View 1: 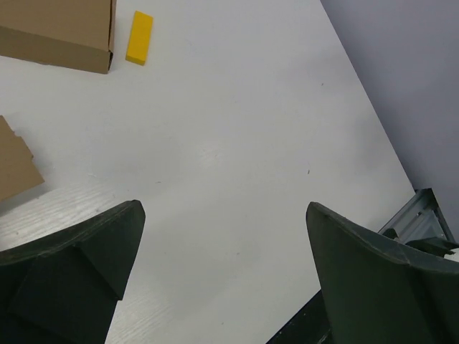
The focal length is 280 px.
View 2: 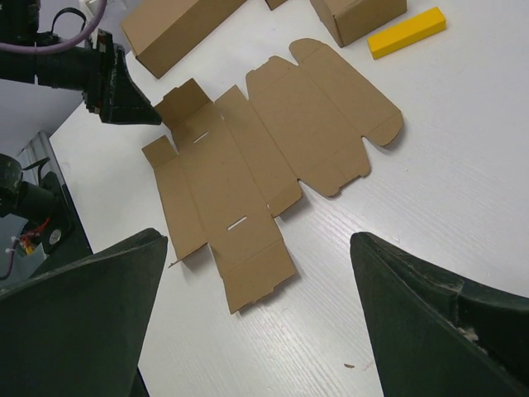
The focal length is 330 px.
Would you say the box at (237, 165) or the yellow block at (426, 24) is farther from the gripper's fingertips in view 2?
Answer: the yellow block
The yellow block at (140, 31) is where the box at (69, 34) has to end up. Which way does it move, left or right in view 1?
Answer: right
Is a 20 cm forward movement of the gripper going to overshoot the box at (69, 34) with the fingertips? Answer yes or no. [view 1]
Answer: no
